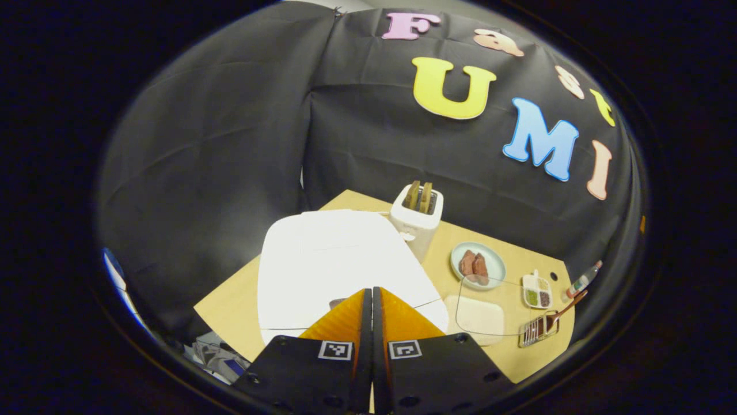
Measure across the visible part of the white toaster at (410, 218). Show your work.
Real span ≈ 13.9 cm
Edge pixels: (390, 209), (436, 229)
Span in pixels = √((436 − 390)² + (229 − 209)²) = 50 px
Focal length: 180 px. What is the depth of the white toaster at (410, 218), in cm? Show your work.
Depth = focal length × real span / span in pixels = 180 × 13.9 / 50 = 50.0 cm
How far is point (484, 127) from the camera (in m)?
0.56
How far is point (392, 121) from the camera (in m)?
0.71
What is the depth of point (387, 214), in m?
0.76
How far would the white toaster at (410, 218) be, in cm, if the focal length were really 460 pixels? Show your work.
Depth = focal length × real span / span in pixels = 460 × 13.9 / 50 = 127.9 cm
